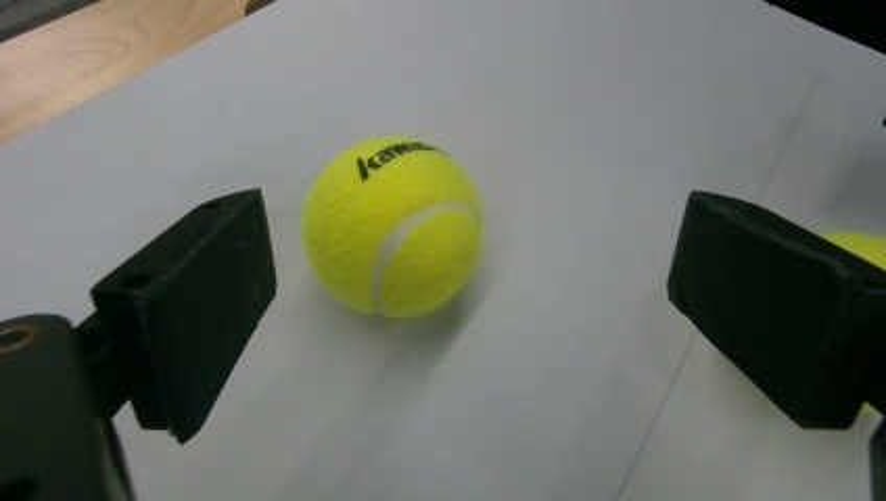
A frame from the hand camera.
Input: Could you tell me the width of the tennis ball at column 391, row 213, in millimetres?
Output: I'd estimate 61 millimetres.
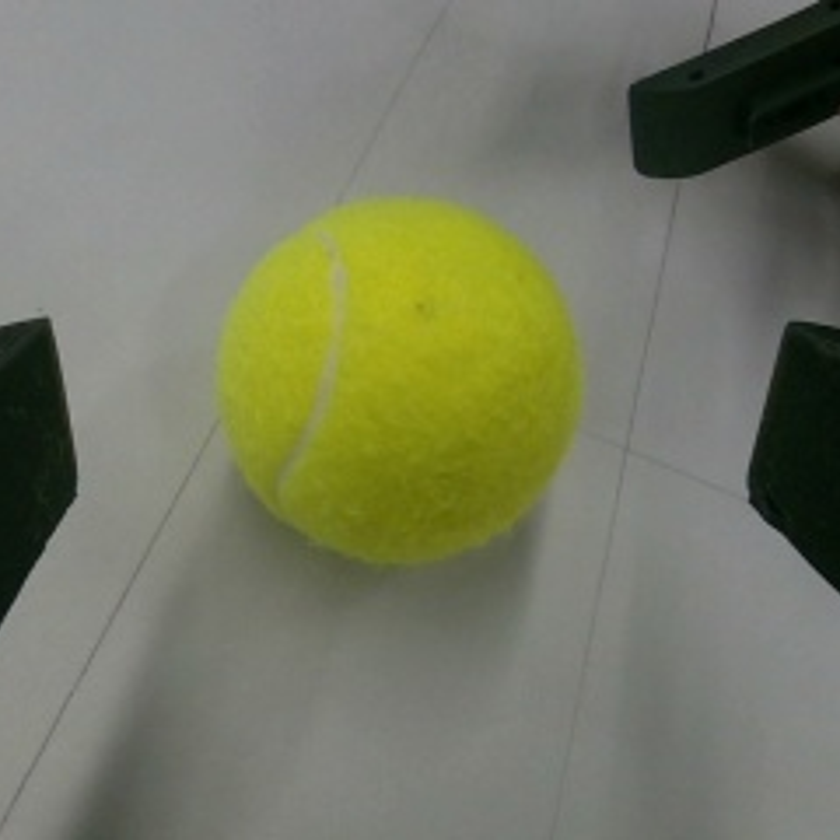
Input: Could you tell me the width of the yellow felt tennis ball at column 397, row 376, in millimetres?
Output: I'd estimate 60 millimetres.
